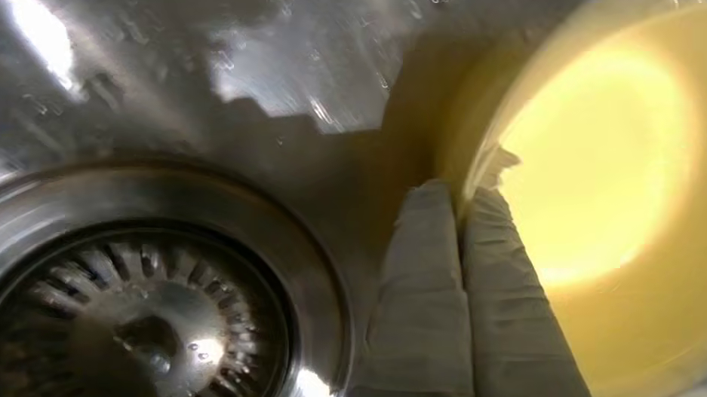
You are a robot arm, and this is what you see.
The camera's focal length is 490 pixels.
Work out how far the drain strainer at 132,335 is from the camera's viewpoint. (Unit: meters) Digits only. 0.141
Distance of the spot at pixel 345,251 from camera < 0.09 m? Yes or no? No.
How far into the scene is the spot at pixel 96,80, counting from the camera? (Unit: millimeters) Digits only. 127
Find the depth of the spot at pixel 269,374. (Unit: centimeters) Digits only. 15.0
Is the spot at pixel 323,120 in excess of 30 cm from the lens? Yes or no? No.
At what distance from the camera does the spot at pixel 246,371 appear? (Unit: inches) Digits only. 5.8
